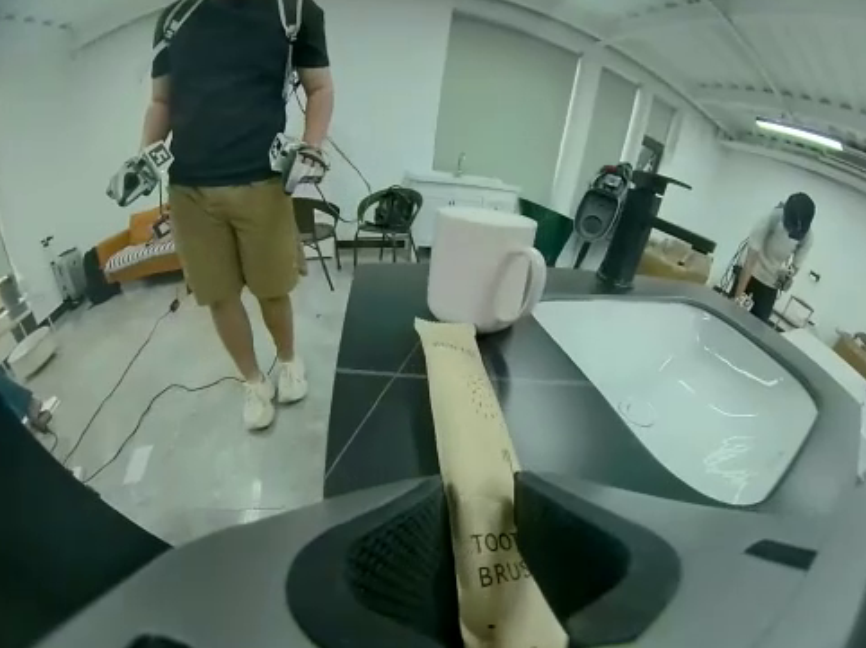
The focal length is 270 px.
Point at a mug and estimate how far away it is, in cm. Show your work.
Position in the image: (482, 271)
Opposite edges: (429, 264), (545, 277)
Apparent size = √((545 - 429)² + (277 - 264)²) = 117 px
True size ≈ 9.0 cm
Depth = focal length × true size / apparent size = 270 × 9.0 / 117 = 20.8 cm
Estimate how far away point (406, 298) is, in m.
0.265
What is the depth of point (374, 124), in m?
1.974
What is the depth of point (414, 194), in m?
1.968
